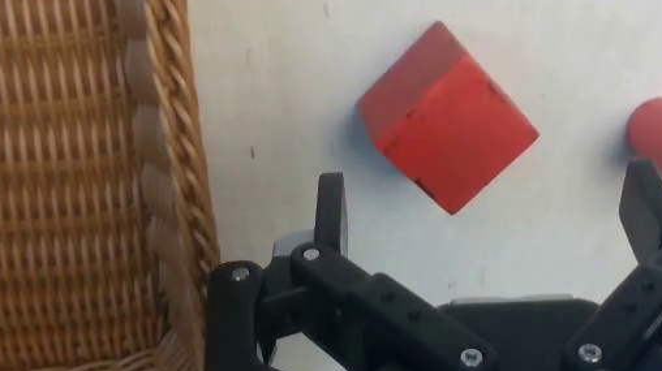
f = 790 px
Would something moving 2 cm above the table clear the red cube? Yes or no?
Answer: No.
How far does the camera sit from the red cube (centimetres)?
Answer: 30.5 cm.
